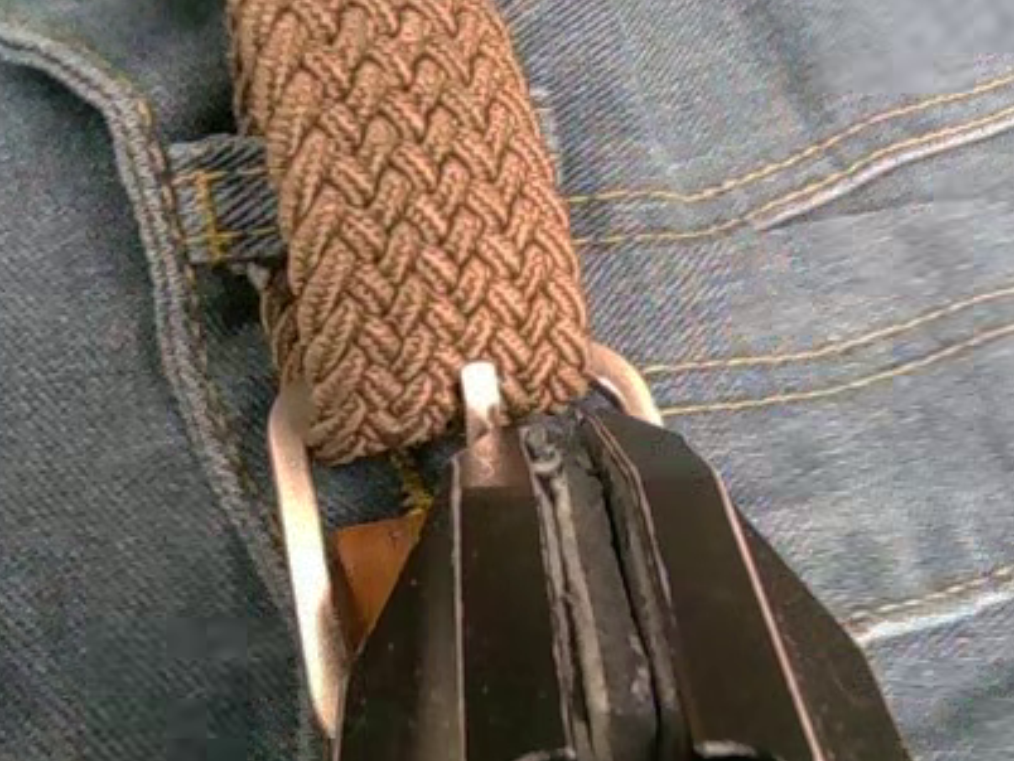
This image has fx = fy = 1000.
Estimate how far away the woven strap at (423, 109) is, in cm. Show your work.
True size ≈ 2.8 cm
Edge pixels: (256, 139), (529, 91)
Size in pixels = √((529 - 256)² + (139 - 91)²) = 277 px
Depth = focal length · true size / size in pixels = 1000 · 2.8 / 277 = 10.1 cm
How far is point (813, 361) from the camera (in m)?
0.147
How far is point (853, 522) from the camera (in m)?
0.136
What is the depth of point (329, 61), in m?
0.097
